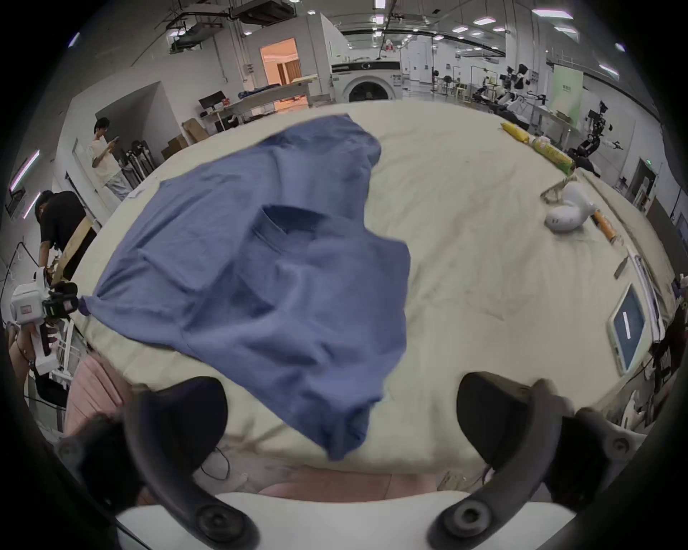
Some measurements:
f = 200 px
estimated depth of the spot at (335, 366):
13.0 centimeters.
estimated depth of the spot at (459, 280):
16.0 centimeters.
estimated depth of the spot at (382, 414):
11.5 centimeters.
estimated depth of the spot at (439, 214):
20.9 centimeters.
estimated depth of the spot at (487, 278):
15.7 centimeters.
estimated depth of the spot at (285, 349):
13.2 centimeters.
